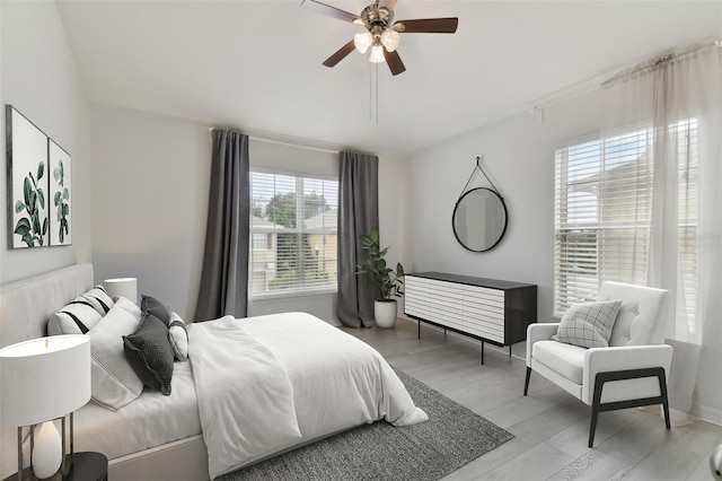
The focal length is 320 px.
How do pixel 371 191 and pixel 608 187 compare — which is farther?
pixel 371 191

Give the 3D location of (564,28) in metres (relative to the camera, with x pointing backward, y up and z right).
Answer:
(-2.20, 1.44, 1.39)

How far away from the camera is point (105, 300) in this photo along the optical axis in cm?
223

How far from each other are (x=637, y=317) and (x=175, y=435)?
9.69ft

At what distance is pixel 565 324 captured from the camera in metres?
2.48

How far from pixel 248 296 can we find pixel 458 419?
2721 mm

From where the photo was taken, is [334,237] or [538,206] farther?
[334,237]

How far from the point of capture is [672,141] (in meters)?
2.36

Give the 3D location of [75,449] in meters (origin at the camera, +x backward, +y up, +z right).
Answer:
(-1.39, -0.91, -1.24)

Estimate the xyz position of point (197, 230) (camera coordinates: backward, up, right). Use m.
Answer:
(-3.73, 0.11, -1.89)

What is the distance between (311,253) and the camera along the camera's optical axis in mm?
4562

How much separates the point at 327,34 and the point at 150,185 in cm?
249

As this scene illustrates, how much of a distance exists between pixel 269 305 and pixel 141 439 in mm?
2677

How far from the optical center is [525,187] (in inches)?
136

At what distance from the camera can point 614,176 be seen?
8.95 ft

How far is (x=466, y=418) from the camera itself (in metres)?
2.26

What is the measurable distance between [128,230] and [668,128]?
4.86 meters

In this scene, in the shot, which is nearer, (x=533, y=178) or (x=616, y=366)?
(x=616, y=366)

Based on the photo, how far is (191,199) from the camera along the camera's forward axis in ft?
12.1

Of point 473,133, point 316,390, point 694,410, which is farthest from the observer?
point 473,133

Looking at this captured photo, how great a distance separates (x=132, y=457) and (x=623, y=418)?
3.01 m

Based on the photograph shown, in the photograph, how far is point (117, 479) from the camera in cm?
146

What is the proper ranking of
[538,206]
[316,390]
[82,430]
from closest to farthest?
1. [82,430]
2. [316,390]
3. [538,206]
